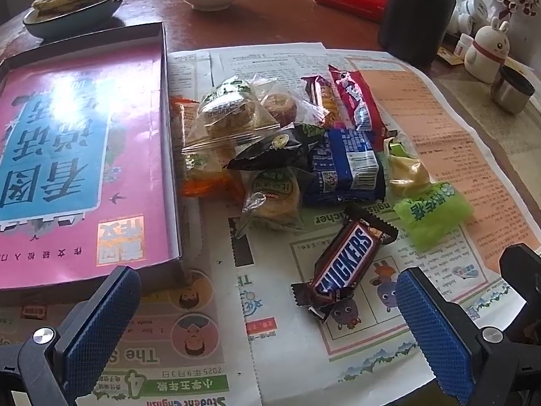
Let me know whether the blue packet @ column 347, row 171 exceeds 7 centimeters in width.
no

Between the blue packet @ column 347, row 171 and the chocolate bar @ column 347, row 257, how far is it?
about 6.4 centimeters

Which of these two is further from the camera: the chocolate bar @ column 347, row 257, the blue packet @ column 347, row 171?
the blue packet

